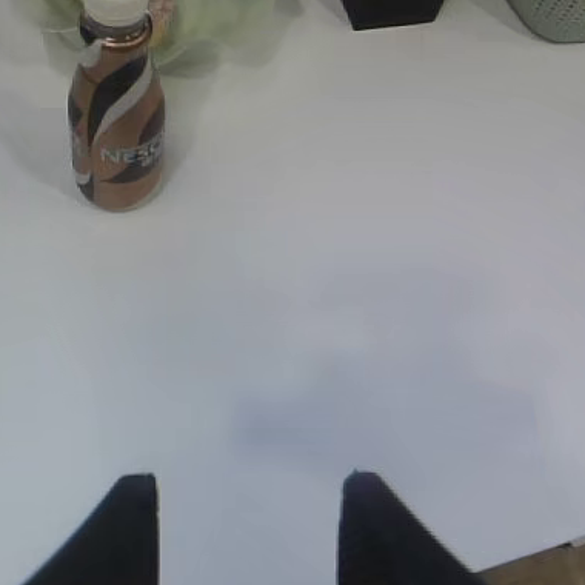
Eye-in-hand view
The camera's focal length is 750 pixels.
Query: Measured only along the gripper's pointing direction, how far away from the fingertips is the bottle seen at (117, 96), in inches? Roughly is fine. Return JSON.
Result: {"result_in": 13}
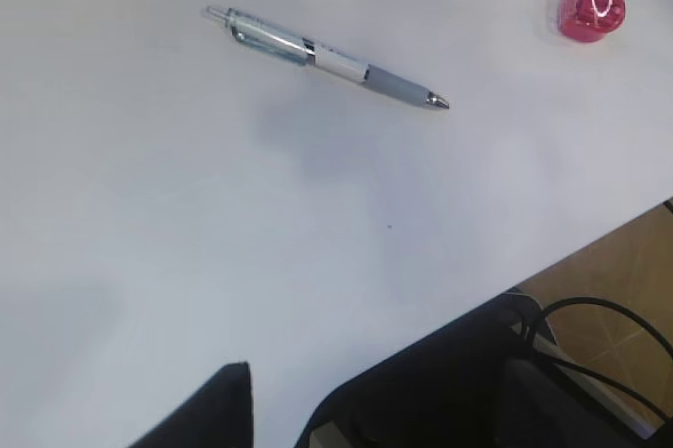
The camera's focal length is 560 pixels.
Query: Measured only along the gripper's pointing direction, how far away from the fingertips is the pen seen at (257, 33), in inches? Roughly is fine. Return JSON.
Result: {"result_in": 10}
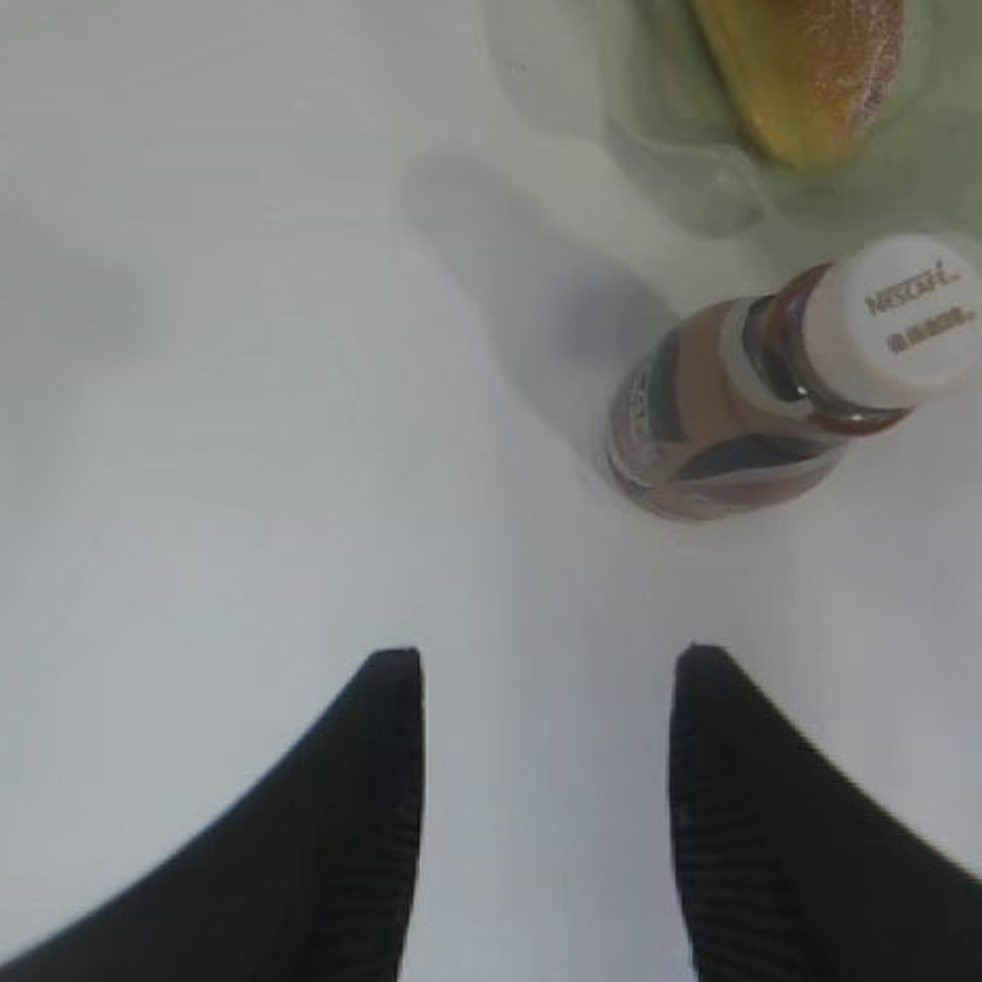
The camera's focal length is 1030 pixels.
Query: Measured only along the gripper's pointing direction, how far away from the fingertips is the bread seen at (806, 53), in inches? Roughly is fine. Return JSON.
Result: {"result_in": 10}
